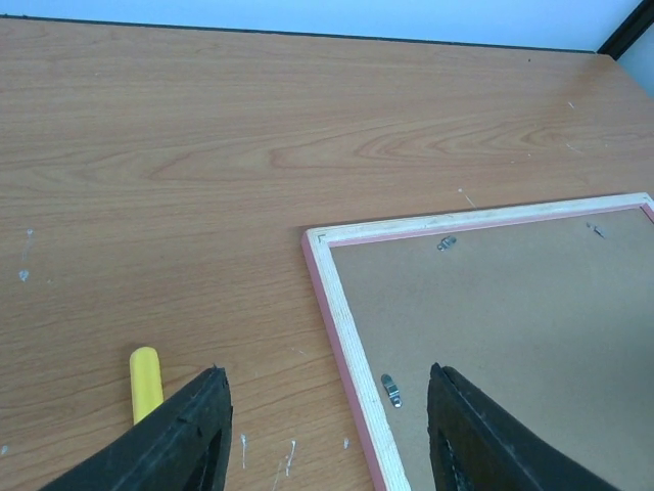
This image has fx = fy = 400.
Prompt: Estimate how far the metal clip at (391, 389) sits to the left or right of the gripper tips. Measure in cm.
Response: 4.6 centimetres to the right.

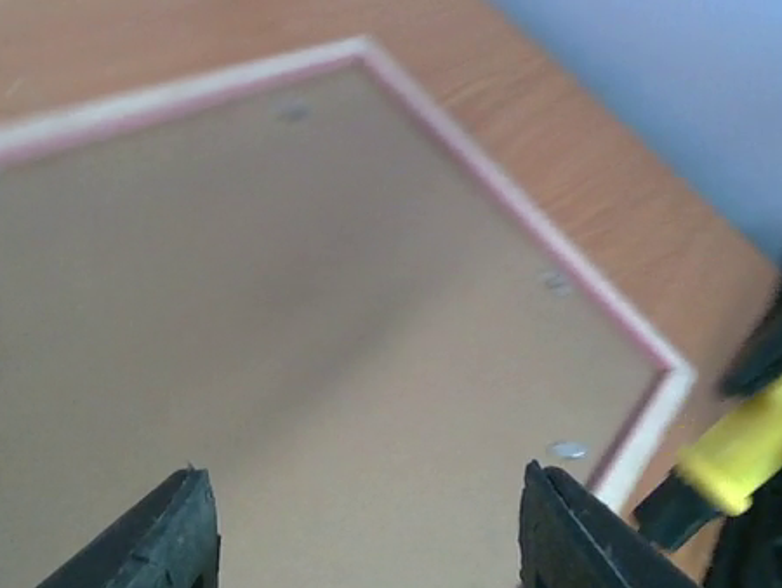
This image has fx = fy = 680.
Prompt: Estimate how far the board at (263, 273) sits to the left or right of the gripper tips. Measure in cm.
Response: 5.4 centimetres to the left.

